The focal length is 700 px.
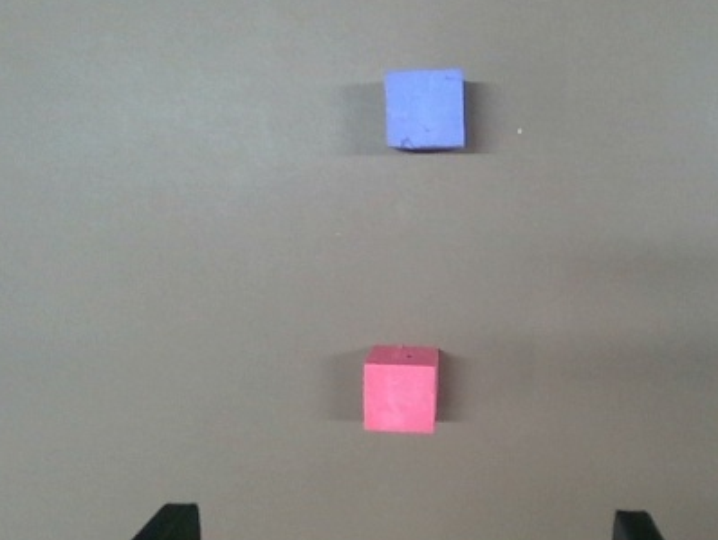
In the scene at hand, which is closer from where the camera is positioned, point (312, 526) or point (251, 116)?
point (251, 116)

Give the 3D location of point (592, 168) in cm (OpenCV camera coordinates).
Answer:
(20.4, -8.9, 59.3)

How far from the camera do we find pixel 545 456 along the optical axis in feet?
2.081

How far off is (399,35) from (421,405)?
31.6 centimetres

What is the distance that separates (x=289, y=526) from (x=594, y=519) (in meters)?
0.292

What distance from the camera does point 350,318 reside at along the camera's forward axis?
2.112 ft

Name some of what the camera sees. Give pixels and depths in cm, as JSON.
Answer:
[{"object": "pinkish-red cube", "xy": [401, 391], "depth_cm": 58.8}]

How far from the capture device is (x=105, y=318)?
0.678 meters

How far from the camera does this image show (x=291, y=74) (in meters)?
0.621

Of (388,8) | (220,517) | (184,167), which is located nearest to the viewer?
(388,8)

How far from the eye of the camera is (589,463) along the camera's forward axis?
0.629 m

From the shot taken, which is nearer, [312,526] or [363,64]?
[363,64]

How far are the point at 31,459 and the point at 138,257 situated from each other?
0.228 metres

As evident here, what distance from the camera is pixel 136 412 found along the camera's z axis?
68.7 centimetres

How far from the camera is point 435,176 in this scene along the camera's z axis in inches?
24.20

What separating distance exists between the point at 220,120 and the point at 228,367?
22.4cm

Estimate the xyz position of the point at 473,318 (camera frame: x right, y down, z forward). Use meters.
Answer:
(0.105, 0.044, 0.627)

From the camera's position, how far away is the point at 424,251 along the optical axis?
0.625m
